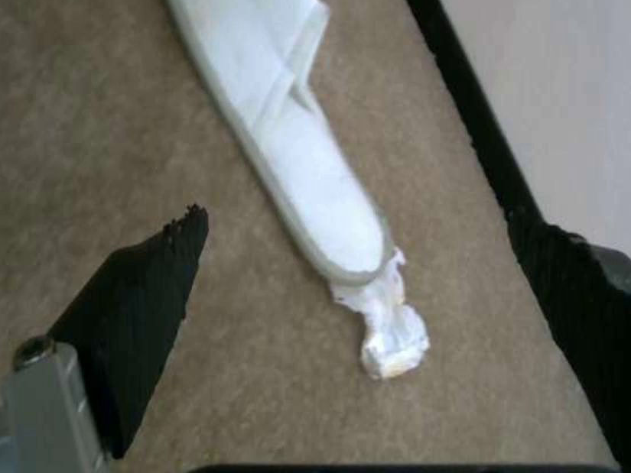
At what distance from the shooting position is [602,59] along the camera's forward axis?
1.538 feet

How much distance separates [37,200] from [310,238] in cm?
15.6

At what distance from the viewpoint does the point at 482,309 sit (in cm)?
43.6

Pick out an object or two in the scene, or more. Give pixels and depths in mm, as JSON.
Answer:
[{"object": "dark baseboard", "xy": [460, 76], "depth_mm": 583}, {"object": "slipper", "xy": [292, 138], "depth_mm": 291}]

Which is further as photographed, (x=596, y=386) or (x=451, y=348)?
(x=451, y=348)

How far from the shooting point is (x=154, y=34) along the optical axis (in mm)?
260

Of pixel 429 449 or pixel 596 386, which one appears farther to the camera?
pixel 429 449

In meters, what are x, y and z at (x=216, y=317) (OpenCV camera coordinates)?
(-0.057, 0.035, 0.219)

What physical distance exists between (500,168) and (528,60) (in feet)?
0.403

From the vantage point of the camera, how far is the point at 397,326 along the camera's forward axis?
0.297 metres

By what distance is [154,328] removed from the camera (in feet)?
0.297

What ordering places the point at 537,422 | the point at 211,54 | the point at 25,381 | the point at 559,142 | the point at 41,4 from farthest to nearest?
the point at 559,142
the point at 537,422
the point at 211,54
the point at 41,4
the point at 25,381

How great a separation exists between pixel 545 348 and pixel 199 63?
1.734 feet

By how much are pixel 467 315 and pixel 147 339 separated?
38.7 centimetres

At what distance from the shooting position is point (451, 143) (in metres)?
0.537

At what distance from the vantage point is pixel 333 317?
27.7 centimetres

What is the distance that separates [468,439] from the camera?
33.5 cm

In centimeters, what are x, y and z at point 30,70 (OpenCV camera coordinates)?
(-14.9, -6.5, 19.8)
